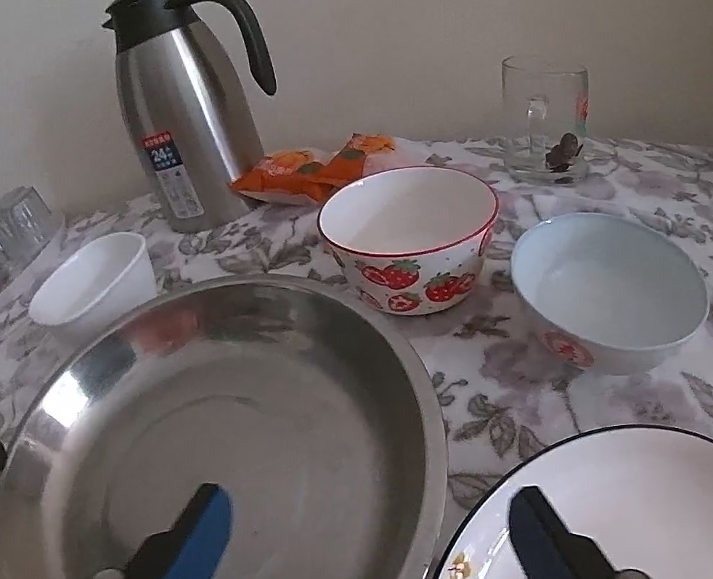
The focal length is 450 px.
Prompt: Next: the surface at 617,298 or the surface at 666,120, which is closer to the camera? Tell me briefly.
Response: The surface at 617,298, by the look of it.

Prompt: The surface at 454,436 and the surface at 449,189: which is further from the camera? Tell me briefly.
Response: The surface at 449,189 is the more distant one.

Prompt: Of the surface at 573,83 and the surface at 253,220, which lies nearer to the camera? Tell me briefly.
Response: the surface at 573,83

